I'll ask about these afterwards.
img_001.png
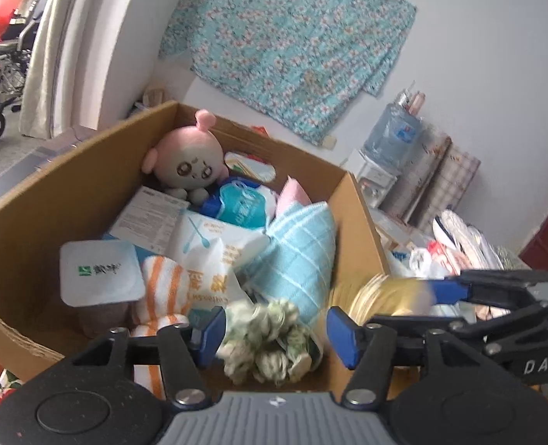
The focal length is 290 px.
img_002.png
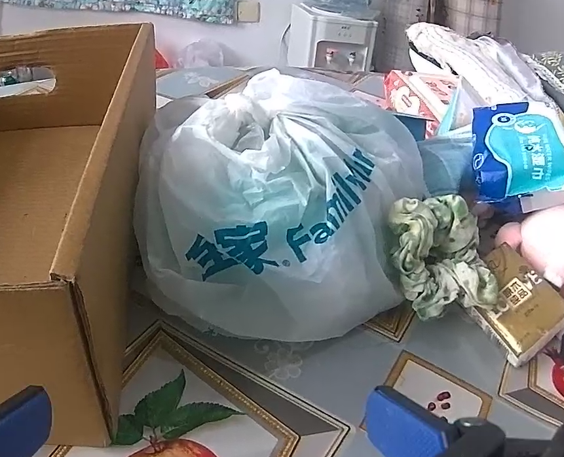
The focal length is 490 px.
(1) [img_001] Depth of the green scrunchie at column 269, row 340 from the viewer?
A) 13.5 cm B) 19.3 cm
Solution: B
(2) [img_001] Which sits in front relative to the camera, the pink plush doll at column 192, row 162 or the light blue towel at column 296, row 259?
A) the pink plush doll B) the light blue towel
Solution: B
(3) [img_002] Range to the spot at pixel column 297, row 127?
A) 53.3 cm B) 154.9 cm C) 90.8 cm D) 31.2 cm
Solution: D
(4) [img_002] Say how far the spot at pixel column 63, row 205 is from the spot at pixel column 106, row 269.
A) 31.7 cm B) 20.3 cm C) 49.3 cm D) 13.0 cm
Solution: B
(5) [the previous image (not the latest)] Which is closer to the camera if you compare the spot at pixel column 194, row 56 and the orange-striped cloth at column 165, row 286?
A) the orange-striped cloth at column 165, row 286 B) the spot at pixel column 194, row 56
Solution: A
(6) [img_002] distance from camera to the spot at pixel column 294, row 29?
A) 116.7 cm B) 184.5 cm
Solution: B
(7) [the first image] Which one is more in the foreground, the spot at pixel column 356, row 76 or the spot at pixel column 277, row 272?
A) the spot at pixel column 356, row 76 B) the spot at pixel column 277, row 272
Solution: B
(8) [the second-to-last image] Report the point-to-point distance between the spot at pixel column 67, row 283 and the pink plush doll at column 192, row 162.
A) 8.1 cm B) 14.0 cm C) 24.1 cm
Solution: C
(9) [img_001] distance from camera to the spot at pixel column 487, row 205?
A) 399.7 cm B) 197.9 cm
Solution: B
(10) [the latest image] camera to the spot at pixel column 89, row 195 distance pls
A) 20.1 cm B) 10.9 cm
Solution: A
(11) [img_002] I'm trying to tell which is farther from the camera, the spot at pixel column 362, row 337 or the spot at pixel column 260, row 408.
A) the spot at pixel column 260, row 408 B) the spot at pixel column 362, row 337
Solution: B
